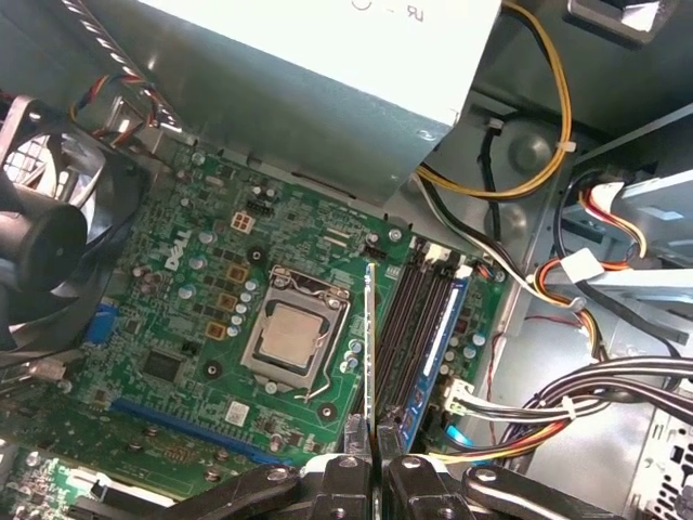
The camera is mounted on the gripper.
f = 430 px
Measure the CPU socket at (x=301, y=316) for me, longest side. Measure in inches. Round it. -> about 3 inches
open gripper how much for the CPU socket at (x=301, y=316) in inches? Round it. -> about 2 inches
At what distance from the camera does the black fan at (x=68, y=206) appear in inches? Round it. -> about 6 inches
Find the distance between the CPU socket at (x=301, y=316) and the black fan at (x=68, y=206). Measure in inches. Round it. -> about 5 inches
